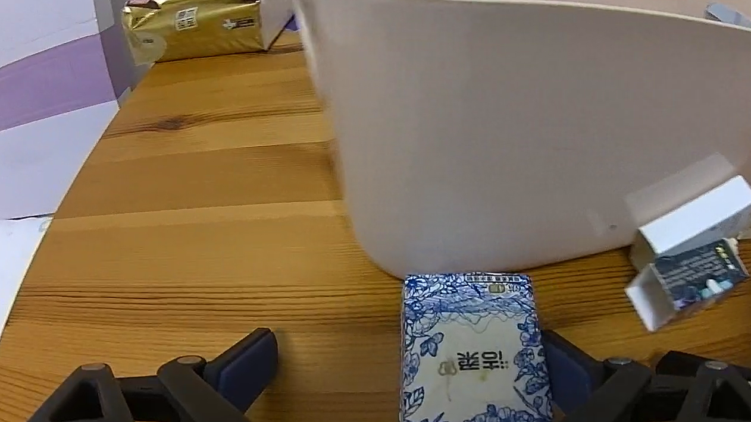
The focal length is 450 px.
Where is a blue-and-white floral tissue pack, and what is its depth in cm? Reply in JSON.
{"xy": [476, 387], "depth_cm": 12.2}
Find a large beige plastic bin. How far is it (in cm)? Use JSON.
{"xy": [529, 87], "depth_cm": 10.2}
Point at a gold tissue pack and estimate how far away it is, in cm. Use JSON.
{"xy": [205, 4], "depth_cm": 30.3}
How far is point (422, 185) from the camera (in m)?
0.127
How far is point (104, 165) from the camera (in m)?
0.237
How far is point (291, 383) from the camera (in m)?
0.150
